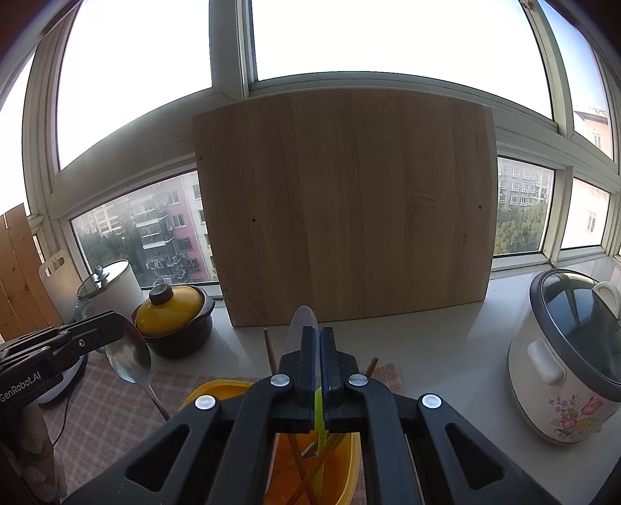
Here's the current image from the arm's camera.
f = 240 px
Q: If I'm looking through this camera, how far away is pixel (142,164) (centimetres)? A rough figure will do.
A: 36
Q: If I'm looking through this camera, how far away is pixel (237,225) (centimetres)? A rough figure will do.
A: 38
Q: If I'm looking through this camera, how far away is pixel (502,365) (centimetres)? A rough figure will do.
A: 28
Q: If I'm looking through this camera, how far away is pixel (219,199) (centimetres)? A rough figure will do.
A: 36
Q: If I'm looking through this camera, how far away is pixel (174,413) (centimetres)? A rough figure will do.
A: 27
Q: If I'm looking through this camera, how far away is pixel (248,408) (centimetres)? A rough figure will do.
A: 6
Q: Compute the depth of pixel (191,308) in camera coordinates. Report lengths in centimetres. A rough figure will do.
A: 38
